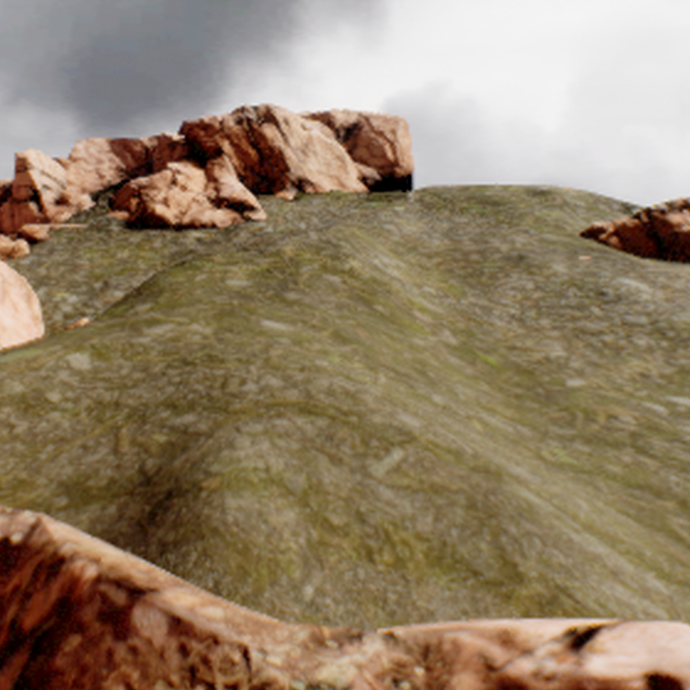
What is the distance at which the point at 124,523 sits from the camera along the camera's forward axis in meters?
14.0

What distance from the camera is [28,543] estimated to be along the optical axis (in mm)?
11987

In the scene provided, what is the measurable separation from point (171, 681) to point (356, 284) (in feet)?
90.8

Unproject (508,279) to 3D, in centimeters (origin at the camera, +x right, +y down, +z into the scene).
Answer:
(954, -425, 4874)

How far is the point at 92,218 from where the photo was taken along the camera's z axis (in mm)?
70826

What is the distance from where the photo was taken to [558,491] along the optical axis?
684 inches

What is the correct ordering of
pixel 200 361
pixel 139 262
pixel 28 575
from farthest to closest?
pixel 139 262 > pixel 200 361 > pixel 28 575

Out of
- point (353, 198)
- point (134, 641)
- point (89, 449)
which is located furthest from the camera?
point (353, 198)

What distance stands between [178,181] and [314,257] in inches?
1551

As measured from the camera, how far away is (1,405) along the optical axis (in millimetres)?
18875

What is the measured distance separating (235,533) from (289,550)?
874 mm

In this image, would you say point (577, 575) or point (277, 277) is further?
point (277, 277)

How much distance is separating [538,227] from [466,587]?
201 ft

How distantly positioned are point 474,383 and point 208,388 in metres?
11.6

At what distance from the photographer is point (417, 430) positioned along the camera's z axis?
17.7m

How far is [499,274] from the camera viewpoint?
164ft

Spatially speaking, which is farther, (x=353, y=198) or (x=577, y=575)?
(x=353, y=198)

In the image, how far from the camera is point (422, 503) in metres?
14.9

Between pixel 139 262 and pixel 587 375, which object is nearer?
pixel 587 375

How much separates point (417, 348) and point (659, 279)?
27.2 meters

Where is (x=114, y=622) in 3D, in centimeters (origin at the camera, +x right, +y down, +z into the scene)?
(-265, 302, 948)

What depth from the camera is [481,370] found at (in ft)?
101

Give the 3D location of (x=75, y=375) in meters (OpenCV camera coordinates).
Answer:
(-7.20, 0.75, 20.85)
